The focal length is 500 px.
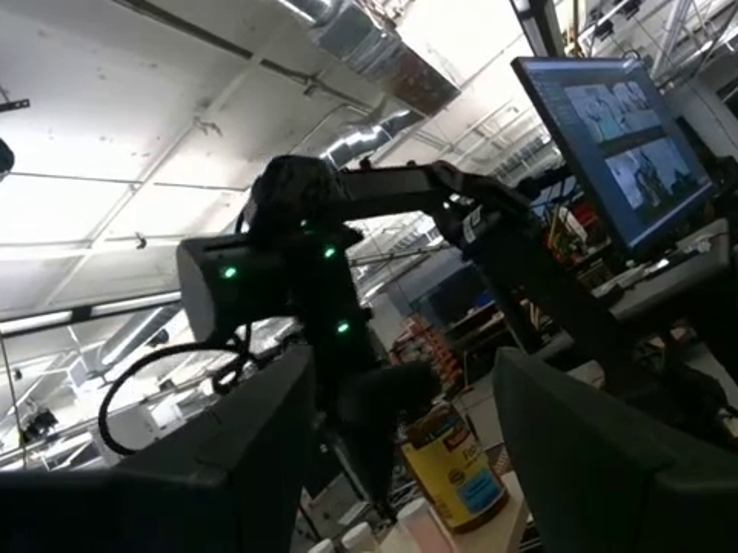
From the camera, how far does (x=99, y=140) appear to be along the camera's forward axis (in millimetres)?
2753

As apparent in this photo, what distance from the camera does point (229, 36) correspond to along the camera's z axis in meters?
2.697

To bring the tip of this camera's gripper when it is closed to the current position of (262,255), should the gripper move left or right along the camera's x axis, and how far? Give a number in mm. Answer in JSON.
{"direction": "left", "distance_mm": 87}

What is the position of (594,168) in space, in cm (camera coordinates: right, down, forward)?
(40.4, -19.5, 89.9)

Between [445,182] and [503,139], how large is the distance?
4.757m

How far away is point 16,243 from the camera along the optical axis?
118.45 inches

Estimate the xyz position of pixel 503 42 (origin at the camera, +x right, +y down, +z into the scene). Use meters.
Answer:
(1.064, -1.858, 3.958)

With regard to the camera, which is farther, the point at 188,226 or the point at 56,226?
the point at 188,226

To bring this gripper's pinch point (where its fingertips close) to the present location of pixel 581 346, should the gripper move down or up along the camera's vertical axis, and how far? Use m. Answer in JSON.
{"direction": "down", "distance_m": 0.058}

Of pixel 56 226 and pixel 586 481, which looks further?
pixel 56 226

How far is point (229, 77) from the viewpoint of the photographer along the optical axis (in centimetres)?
294.7

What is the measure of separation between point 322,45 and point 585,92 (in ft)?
6.372

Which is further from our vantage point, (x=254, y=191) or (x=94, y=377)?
(x=94, y=377)

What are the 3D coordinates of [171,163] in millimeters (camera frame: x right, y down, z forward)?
(-1316, -753, 3292)

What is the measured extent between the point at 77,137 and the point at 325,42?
1.429m

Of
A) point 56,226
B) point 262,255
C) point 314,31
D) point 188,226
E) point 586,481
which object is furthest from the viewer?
point 188,226

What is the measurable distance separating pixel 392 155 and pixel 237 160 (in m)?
1.534

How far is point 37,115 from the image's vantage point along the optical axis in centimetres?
239.4

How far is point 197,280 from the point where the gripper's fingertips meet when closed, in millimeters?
267

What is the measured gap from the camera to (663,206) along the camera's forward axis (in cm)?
103.8

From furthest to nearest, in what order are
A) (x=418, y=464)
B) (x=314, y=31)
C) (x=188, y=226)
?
1. (x=188, y=226)
2. (x=314, y=31)
3. (x=418, y=464)

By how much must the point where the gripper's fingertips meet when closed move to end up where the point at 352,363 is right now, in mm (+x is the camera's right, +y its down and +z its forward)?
(-21, 45, 264)

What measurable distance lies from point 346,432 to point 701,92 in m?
5.619

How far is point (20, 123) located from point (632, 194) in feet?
8.795

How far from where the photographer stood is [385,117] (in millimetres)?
3809

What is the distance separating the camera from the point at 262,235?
386 millimetres

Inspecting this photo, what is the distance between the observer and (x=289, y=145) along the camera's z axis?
389.6 centimetres
